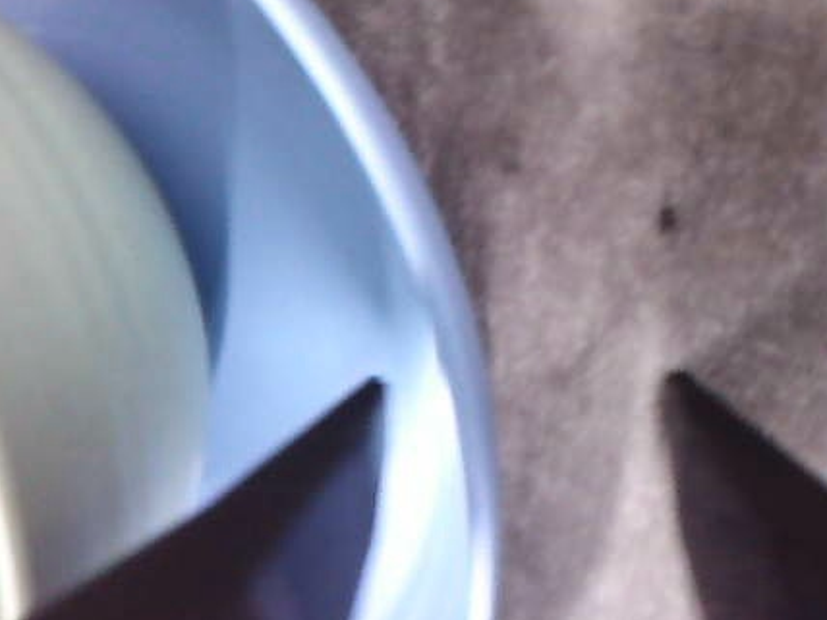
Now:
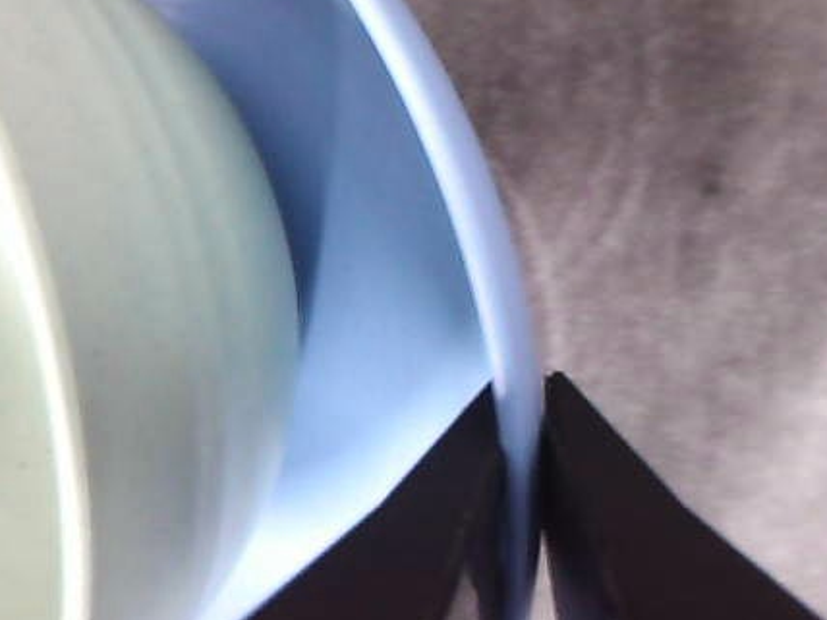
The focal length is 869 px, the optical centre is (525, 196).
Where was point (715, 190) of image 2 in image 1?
[516, 168]
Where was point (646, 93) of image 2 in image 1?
[428, 46]
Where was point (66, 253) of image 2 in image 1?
out of view
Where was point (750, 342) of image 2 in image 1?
[563, 350]
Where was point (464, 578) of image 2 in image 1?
on the gripper
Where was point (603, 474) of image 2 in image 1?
on the gripper
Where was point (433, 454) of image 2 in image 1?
on the gripper
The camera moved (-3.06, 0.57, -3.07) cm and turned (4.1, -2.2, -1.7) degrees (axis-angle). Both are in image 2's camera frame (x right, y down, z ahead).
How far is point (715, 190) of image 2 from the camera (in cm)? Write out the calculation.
In image 1: (516, 168)
Lens distortion: small
Without the rotation = (516, 168) rotated by (-4.1, 2.2, 1.7) degrees = (549, 230)
Disparity in x = 549 − 715 = -166 px
Pixels from centre = 549 − 525 = 24 px
Depth = (focal length × move right − pixels from centre × move ahead) ÷ disparity = (869 × (-3.06) − 24 × (-3.07)) ÷ (-166) = (-2659.14 − (-73.68)) ÷ (-166) = -2585.46 ÷ (-166) = 15.6 cm
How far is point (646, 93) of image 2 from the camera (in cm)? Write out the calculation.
In image 1: (428, 46)
Lens distortion: small
Without the rotation = (428, 46) rotated by (-4.1, 2.2, 1.7) degrees = (466, 107)
Disparity in x = 466 − 646 = -180 px
Pixels from centre = 466 − 525 = -59 px
Depth = (focal length × move right − pixels from centre × move ahead) ÷ disparity = (869 × (-3.06) − (-59) × (-3.07)) ÷ (-180) = (-2659.14 − 181.13) ÷ (-180) = -2840.27 ÷ (-180) = 15.8 cm
